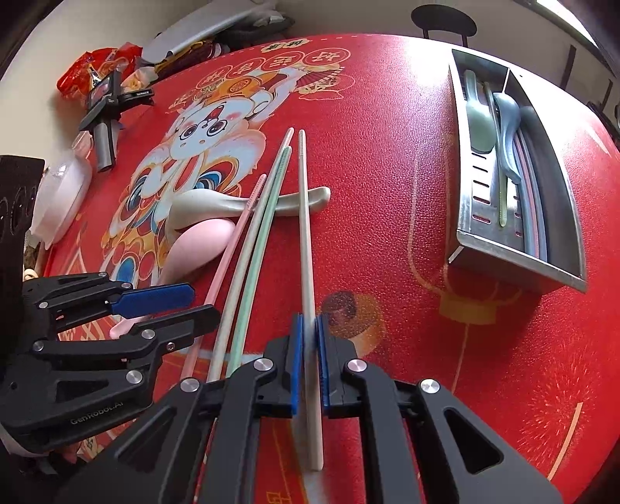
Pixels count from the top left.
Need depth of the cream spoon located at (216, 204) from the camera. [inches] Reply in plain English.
Approximately 6.6 inches.
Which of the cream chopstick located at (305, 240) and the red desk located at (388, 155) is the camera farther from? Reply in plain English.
That's the red desk.
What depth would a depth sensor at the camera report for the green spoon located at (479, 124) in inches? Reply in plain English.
Close to 5.5 inches.
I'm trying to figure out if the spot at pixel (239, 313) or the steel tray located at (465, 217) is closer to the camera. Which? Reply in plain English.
Going with the steel tray located at (465, 217).
